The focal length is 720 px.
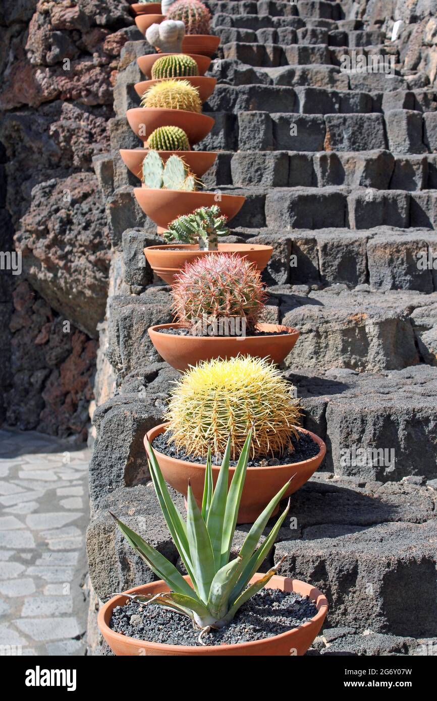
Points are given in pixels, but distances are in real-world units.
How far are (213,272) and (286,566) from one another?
1341mm

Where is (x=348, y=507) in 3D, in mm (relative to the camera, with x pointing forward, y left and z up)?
(2621, -476, -572)

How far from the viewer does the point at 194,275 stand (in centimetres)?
312

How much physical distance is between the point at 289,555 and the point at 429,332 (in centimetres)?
204

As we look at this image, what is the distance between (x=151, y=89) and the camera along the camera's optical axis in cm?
559

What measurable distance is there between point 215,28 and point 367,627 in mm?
6570

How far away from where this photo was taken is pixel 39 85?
7.65 metres

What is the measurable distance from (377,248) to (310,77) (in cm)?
296

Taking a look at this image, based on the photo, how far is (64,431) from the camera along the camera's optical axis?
339 inches

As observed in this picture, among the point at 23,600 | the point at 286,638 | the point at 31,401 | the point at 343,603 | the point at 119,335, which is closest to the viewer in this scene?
the point at 286,638

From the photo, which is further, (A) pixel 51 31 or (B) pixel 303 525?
(A) pixel 51 31

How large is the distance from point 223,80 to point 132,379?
415cm

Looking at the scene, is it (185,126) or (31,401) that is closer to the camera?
(185,126)

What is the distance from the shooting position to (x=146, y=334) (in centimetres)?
379

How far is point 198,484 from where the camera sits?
7.81 feet

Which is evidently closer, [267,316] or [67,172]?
[267,316]

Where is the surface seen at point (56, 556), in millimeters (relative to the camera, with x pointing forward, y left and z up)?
(5641, 1274, -1619)

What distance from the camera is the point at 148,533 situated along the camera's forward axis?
2.33 m

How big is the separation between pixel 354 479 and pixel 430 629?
29.7 inches

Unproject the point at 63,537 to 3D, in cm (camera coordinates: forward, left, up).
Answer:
(595, 128, -155)

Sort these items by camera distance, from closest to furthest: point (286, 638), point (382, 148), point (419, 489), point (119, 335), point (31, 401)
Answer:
1. point (286, 638)
2. point (419, 489)
3. point (119, 335)
4. point (382, 148)
5. point (31, 401)

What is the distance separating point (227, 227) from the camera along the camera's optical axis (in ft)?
17.3

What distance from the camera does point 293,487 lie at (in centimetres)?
246
